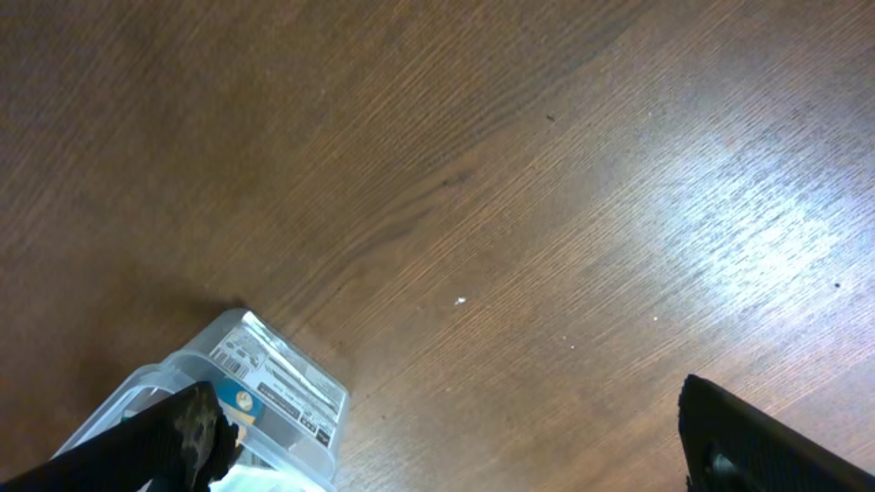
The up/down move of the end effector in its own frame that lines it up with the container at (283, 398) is 12.6 centimeters down.
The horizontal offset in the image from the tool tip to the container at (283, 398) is 9.2 centimeters to the left.
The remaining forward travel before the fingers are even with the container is 13.4 centimeters.
